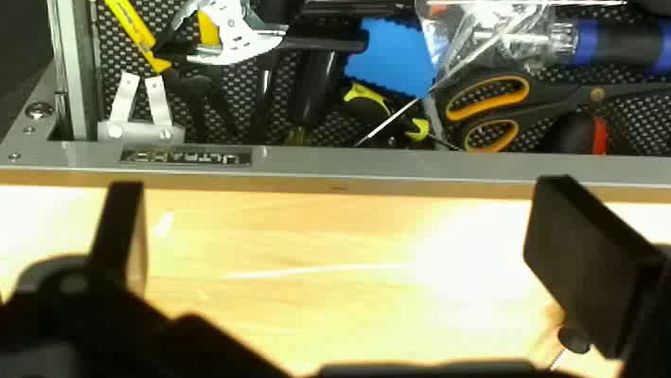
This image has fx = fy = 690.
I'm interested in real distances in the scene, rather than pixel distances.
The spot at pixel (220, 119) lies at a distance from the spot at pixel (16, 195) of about 18 centimetres.
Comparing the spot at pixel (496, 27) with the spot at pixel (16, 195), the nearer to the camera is the spot at pixel (16, 195).
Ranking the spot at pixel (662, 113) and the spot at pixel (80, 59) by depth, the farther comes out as the spot at pixel (662, 113).
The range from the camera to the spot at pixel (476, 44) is 54 centimetres.
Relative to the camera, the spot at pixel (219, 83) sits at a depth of 55 centimetres.
